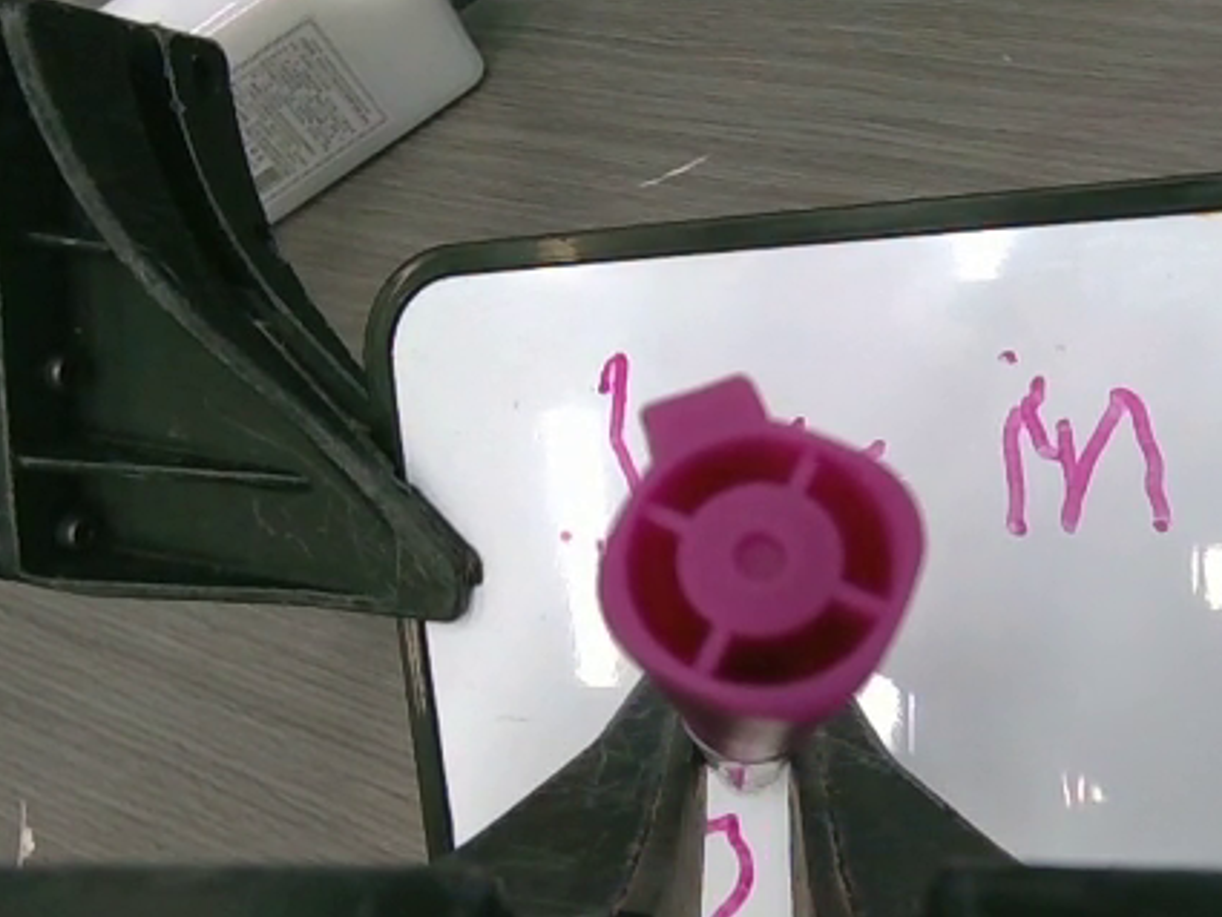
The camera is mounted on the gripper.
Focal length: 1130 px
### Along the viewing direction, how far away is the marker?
about 6.2 cm

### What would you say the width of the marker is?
about 1.6 cm

